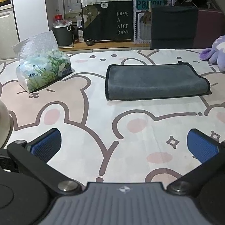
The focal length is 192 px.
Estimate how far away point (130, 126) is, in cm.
41.4
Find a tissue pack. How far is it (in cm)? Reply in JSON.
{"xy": [42, 67], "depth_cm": 53.2}
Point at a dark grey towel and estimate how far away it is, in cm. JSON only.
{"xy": [155, 82], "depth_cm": 54.5}
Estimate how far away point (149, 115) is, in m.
0.444
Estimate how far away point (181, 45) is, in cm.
140.5
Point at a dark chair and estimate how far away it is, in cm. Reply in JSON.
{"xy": [173, 26], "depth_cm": 131.8}
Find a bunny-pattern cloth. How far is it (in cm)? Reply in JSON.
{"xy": [124, 124], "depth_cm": 41.9}
